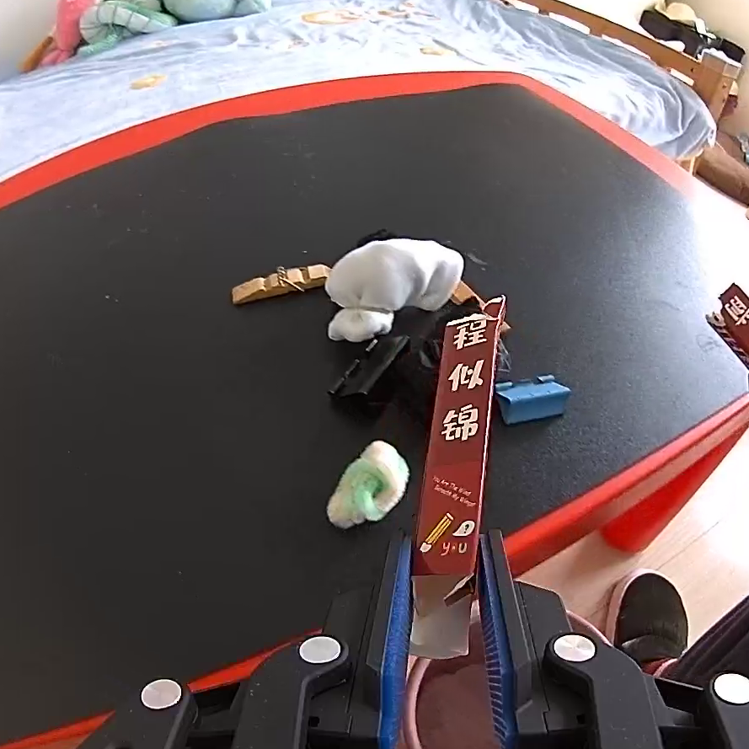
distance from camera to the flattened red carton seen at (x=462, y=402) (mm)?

Looks like 138 mm.

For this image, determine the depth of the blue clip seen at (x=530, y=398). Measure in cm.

23.7 cm.

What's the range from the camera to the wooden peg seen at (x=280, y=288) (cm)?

Somewhere near 27.1 cm.

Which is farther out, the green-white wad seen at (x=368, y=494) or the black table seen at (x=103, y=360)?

That's the black table.

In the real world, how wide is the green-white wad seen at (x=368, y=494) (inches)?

I'd estimate 1.0 in.

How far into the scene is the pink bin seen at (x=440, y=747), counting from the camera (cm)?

About 52.1 cm from the camera.

